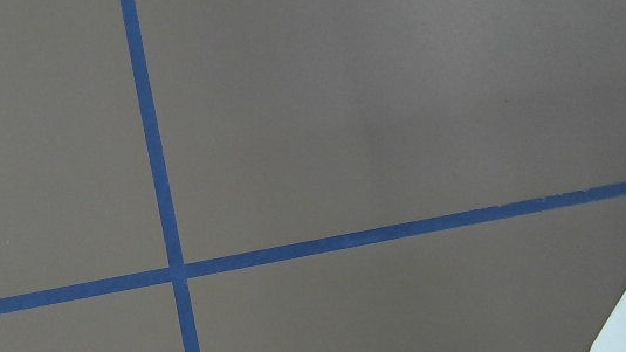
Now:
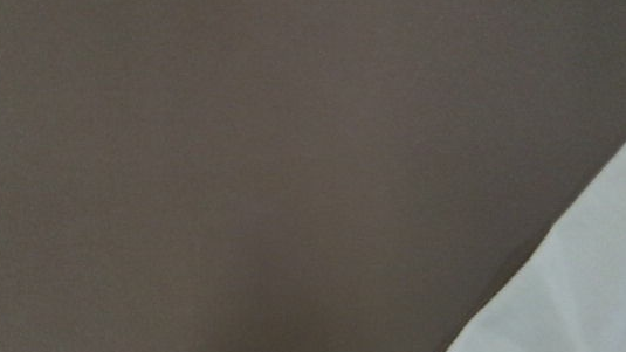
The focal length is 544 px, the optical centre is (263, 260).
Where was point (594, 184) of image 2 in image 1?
[606, 325]
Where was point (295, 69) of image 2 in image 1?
[482, 295]
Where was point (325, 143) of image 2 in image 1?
[498, 322]
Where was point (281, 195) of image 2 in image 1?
[483, 346]
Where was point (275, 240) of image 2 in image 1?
out of view
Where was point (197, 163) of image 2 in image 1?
[449, 337]
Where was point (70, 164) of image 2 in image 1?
[402, 343]
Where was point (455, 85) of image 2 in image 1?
[544, 293]
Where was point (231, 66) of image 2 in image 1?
[457, 297]
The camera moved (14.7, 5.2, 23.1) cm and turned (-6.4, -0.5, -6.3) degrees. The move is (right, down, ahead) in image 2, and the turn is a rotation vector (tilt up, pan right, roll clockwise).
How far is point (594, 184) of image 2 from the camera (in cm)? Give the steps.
Match in image 1: (606, 325)
Lens distortion: small
With the camera's turn undone = (606, 325) rotated by (6.4, 0.5, 6.3) degrees = (603, 301)
Disparity in y = 301 - 184 = 117 px
Pixels from centre = 301 - 260 = 41 px
Depth = (focal length * move down - pixels from centre * move ahead) / disparity = (544 * 5.2 - 41 * 23.1) / 117 = (2828.8 - 947.1) / 117 = 1881.7 / 117 = 16.1 cm
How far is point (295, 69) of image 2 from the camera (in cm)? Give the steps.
Match in image 1: (482, 295)
Lens distortion: small
With the camera's turn undone = (482, 295) rotated by (6.4, 0.5, 6.3) degrees = (485, 258)
Disparity in x = 485 - 295 = 190 px
Pixels from centre = 485 - 263 = 222 px
Depth = (focal length * move right - pixels from centre * move ahead) / disparity = (544 * 14.7 - 222 * 23.1) / 190 = (7996.8 - 5128.2) / 190 = 2868.6 / 190 = 15.1 cm
